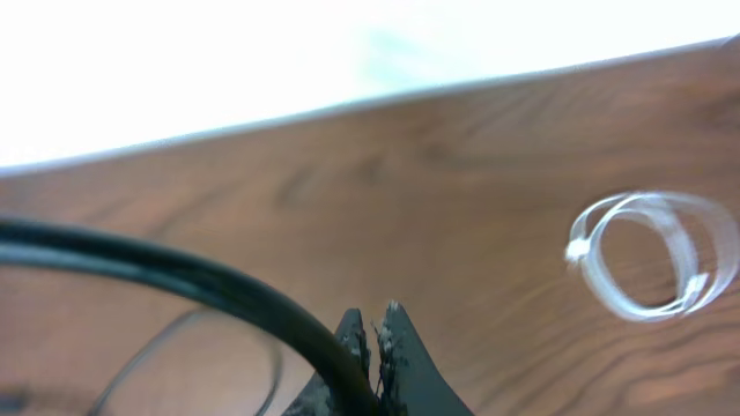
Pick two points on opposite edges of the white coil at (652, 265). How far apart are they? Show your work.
Actual size ~ 13.3 cm
Edge pixels: (652, 192), (652, 320)
Size in pixels = 320 - 192 = 128 px
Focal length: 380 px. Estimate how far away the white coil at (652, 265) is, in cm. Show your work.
Distance = focal length * actual size / size in pixels = 380 * 13.3 / 128 = 39.5 cm
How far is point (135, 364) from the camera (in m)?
0.347
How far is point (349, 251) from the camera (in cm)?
37.8
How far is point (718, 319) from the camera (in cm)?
36.4
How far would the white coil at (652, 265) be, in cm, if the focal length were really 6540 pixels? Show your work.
Distance = focal length * actual size / size in pixels = 6540 * 13.3 / 128 = 679.5 cm
